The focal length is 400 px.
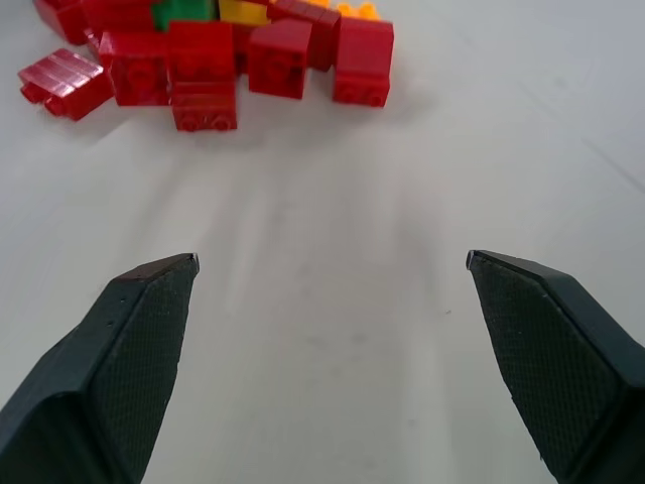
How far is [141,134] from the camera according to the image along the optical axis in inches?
7.98

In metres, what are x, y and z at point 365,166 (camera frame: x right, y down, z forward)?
(0.025, -0.039, 0.205)

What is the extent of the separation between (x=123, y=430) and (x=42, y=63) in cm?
21.0

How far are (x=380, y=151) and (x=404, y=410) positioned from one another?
129 millimetres

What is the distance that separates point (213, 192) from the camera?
18.8cm

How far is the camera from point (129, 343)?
6.5 cm

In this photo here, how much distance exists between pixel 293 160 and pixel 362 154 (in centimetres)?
3.6

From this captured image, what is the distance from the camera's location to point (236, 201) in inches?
7.32

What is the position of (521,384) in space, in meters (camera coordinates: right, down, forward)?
(0.041, 0.029, 0.079)

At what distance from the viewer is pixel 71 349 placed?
61 millimetres

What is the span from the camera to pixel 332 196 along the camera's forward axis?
192mm

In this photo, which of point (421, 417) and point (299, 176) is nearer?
point (421, 417)

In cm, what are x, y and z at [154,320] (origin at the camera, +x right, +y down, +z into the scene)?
(-3.1, 1.5, 7.5)

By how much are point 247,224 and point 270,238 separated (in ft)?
0.042

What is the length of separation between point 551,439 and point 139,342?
0.245 ft

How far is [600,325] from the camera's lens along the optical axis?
64 millimetres

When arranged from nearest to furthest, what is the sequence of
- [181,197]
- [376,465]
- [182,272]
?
1. [182,272]
2. [376,465]
3. [181,197]

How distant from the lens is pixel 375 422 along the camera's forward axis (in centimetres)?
13.8

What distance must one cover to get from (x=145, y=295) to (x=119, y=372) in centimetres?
1.5

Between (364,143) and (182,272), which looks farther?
(364,143)

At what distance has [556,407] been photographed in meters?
0.068

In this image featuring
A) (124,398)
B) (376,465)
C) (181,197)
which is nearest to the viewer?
(124,398)
